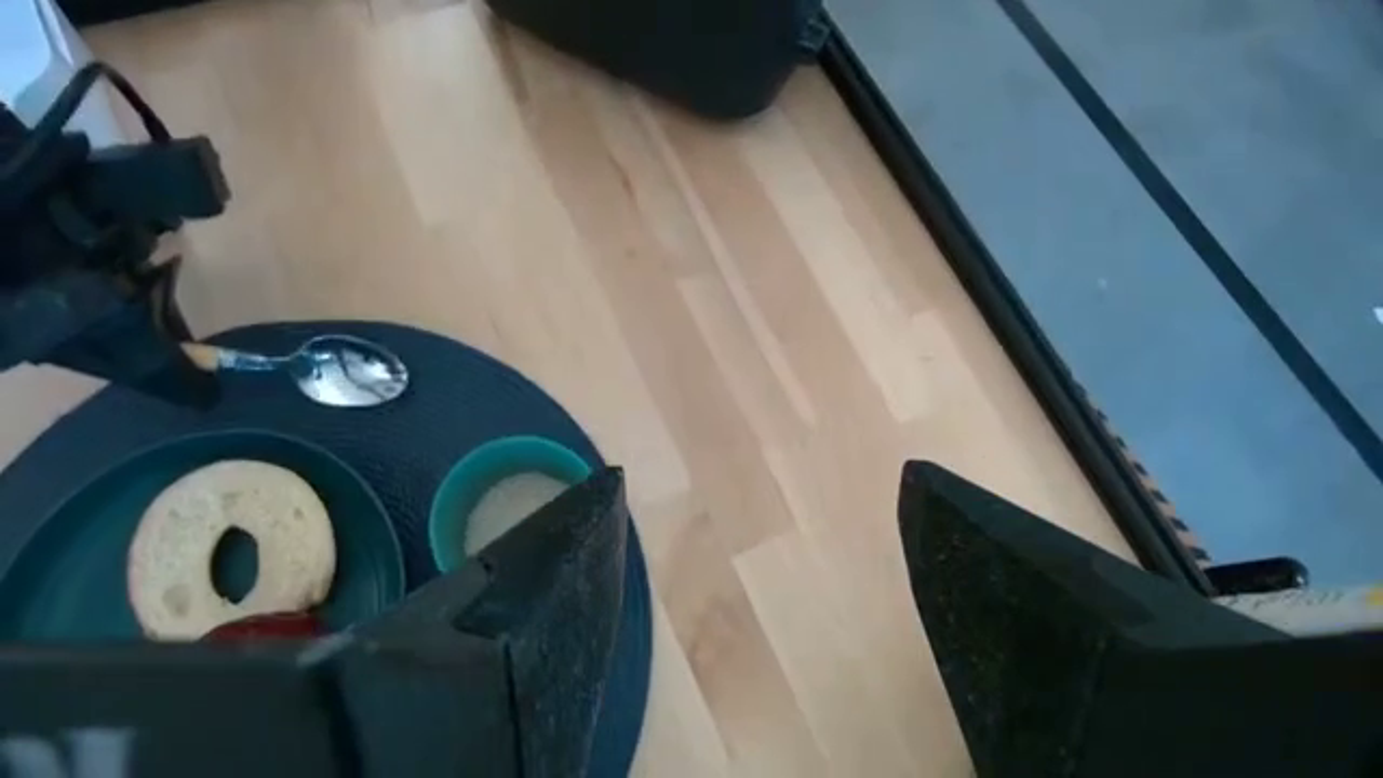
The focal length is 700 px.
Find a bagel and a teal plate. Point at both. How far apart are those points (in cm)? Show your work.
Bagel: pixel (247, 495), depth ≈ 37.8 cm
Teal plate: pixel (65, 601), depth ≈ 37.1 cm
Offset across the image ≈ 10.8 cm
Depth offset = 37.8 - 37.1 = 0.7 cm
Total distance = √(offset across the image² + depth offset²) = √(10.8² + 0.7²) = 10.8 cm
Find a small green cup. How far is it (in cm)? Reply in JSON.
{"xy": [515, 454], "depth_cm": 34.0}
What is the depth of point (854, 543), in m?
0.435
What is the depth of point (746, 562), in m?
0.424
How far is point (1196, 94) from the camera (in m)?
1.805
